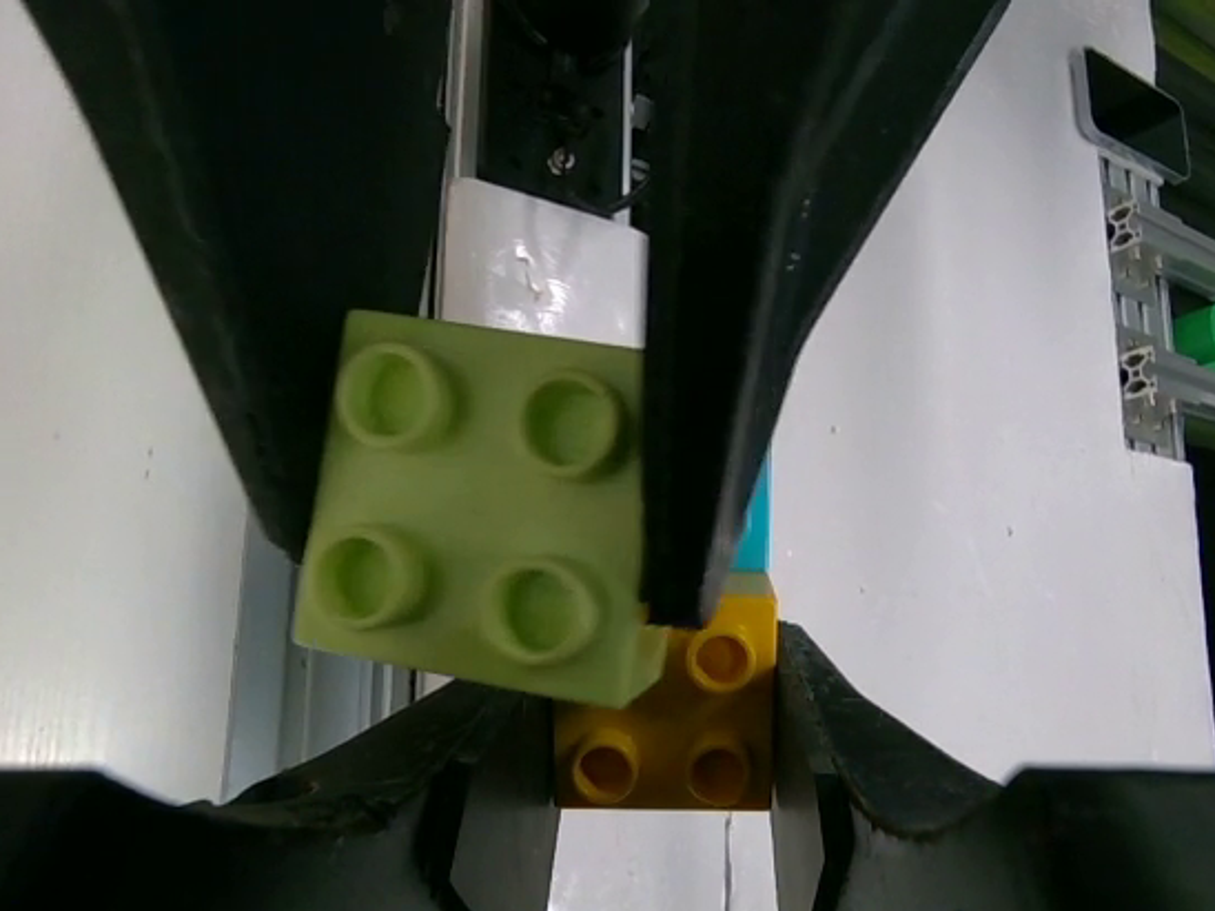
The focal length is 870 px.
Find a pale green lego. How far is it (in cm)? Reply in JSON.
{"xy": [473, 553], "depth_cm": 7.7}
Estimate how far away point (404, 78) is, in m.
0.08
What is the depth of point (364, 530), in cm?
7.6
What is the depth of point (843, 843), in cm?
6.9
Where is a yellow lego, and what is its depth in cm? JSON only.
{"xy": [690, 743], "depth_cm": 12.2}
